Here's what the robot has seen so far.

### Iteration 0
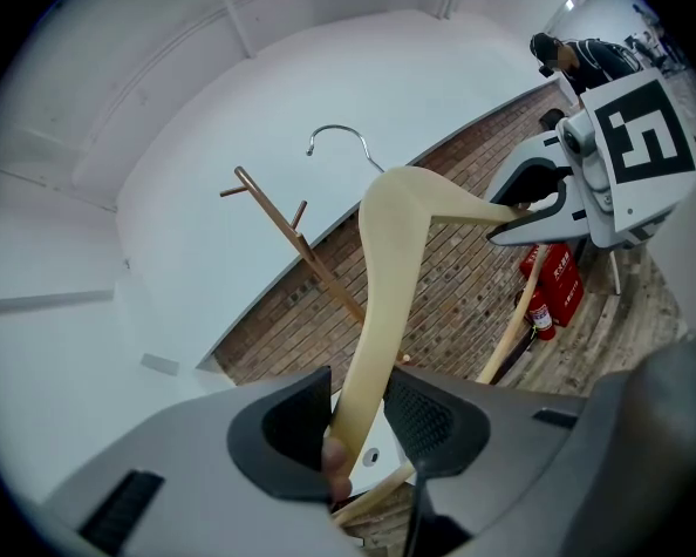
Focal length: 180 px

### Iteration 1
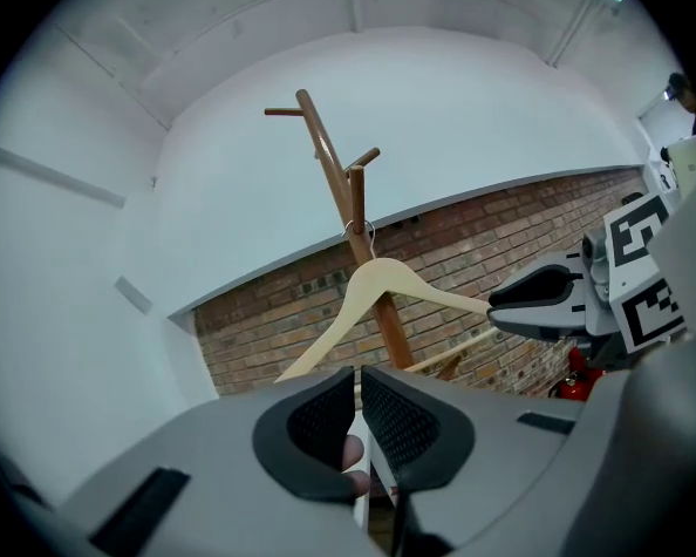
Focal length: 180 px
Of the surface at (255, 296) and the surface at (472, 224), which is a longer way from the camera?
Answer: The surface at (255, 296).
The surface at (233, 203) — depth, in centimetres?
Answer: 63.1 centimetres.
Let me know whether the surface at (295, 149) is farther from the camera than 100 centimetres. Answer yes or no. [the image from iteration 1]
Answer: No.
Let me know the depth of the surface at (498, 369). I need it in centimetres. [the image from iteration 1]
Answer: 55.8 centimetres.
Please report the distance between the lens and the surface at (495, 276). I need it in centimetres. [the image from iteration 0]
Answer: 86.4 centimetres.
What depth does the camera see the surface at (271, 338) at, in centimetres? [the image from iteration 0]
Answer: 91.6 centimetres.
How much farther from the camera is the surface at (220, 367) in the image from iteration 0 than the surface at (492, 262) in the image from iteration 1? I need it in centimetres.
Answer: 33.7 centimetres.
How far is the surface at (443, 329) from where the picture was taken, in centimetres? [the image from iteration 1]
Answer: 61.4 centimetres.
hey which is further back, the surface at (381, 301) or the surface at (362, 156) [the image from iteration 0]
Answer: The surface at (362, 156).
